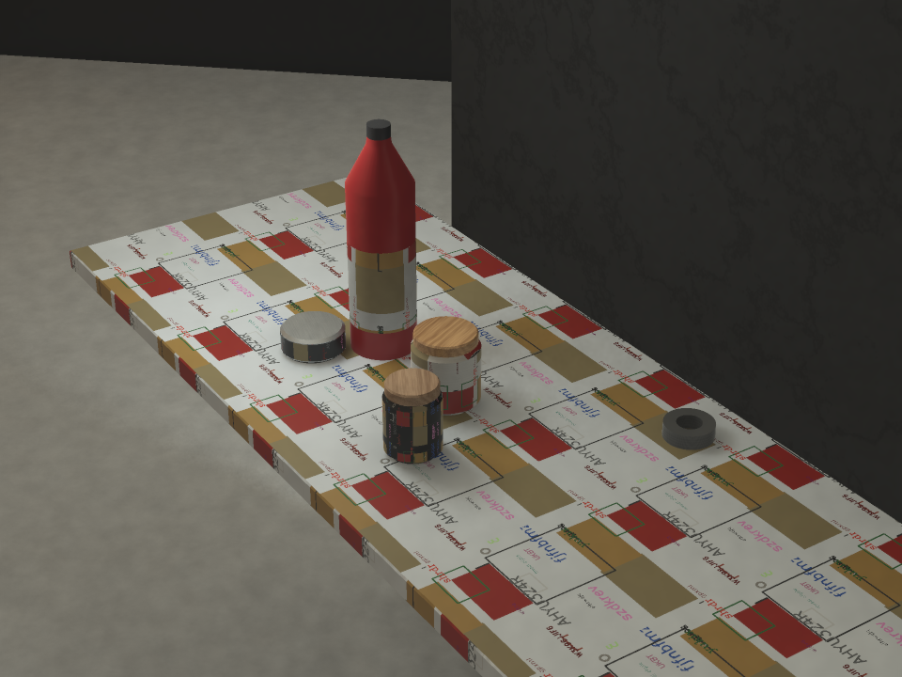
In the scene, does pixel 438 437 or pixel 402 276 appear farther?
pixel 402 276

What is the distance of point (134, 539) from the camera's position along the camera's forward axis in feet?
10.85

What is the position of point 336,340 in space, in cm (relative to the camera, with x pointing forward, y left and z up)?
(212.1, 14.8, -0.3)

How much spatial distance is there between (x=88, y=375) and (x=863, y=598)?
251.4 cm

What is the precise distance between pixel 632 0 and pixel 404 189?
1.502ft

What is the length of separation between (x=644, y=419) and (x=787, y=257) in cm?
30.2

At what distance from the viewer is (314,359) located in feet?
6.95

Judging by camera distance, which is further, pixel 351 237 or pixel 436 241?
pixel 436 241

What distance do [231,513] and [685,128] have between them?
5.058ft

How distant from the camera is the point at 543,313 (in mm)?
2239

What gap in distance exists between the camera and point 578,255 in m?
2.51

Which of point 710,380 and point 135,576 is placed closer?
point 710,380

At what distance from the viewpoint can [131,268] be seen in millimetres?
2357

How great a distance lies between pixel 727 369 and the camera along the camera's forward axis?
7.481 ft

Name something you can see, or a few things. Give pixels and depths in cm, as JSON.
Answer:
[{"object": "jar", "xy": [412, 416], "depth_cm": 188.3}]

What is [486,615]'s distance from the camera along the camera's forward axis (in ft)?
5.53

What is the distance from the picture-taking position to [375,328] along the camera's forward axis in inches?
82.99

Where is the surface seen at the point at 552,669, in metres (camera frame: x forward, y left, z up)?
(1.613, -0.099, -0.325)
